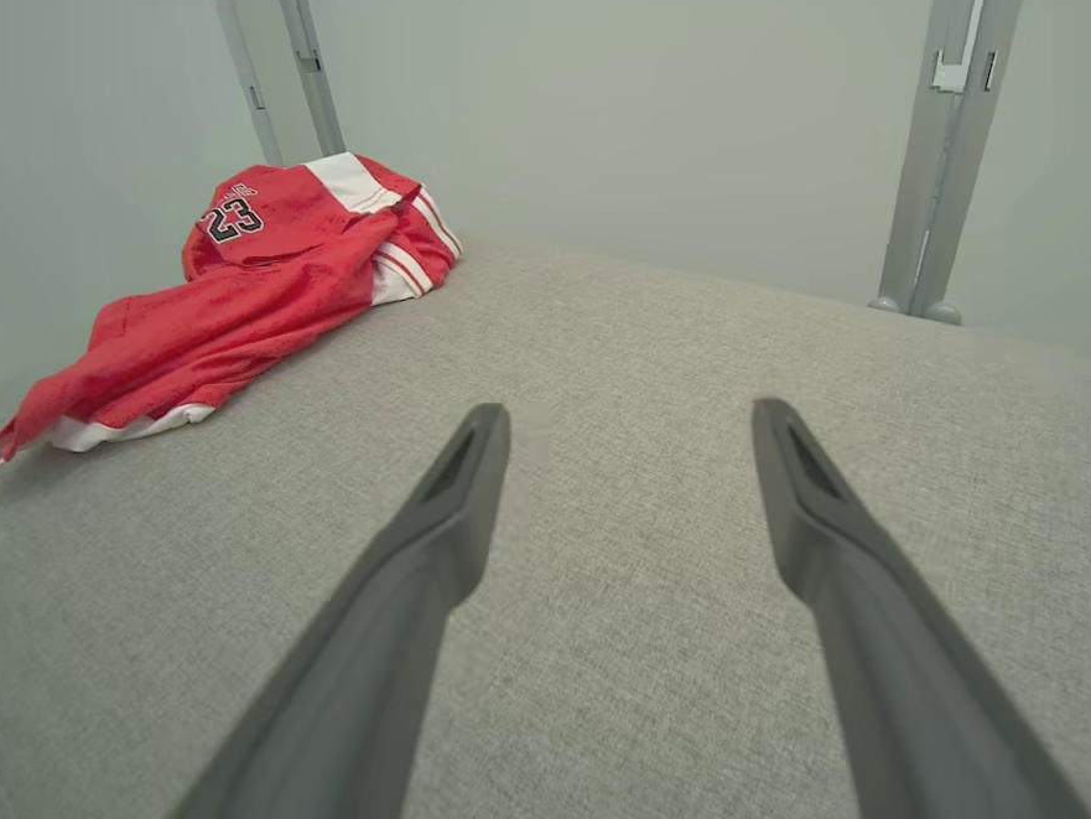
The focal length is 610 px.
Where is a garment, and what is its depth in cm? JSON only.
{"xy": [318, 240], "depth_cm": 45.1}
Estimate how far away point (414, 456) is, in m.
0.305
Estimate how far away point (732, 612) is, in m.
0.219
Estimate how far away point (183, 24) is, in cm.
88.2
